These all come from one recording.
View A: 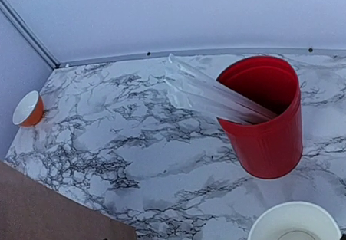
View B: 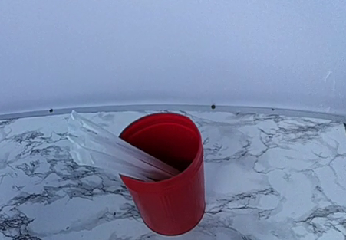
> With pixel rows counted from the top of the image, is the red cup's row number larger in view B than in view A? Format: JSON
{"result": "yes"}
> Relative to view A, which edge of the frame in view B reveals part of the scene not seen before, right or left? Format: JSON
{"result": "right"}
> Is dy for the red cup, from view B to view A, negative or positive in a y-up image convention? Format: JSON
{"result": "positive"}
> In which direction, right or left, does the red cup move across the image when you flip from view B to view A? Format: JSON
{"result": "right"}
